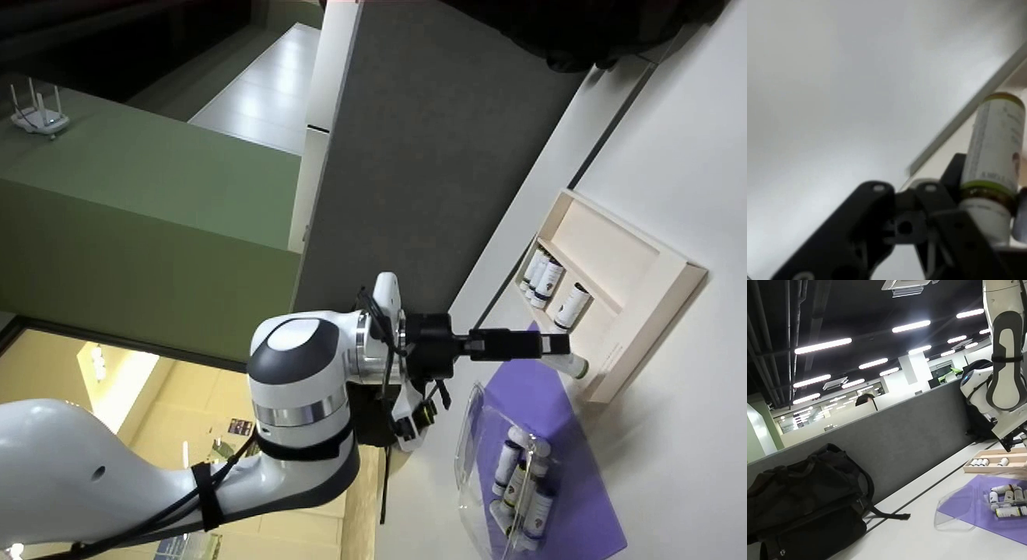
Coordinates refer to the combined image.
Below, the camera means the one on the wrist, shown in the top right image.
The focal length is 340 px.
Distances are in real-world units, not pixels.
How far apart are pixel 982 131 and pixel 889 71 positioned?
0.126 m

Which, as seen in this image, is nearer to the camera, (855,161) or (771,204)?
(855,161)

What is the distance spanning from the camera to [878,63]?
0.846 feet

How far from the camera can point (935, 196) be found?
0.115m

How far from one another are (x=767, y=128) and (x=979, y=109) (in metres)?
0.262

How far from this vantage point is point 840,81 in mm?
285

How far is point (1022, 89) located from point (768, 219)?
1.306 feet

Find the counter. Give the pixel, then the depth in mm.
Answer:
(775, 84), 322 mm

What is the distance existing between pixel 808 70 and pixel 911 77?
95mm

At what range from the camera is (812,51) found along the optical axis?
0.922 feet

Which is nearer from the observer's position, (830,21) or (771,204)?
(830,21)

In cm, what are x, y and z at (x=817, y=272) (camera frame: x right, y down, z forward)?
(-1.7, 3.2, 8.6)

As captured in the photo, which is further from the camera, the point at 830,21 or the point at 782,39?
the point at 782,39

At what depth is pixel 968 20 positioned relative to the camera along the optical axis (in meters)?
0.209

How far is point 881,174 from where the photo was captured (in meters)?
0.326

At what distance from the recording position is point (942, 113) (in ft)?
0.840

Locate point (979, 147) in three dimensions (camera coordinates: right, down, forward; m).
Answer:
(0.040, 0.003, 0.142)

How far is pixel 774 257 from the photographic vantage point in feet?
1.745
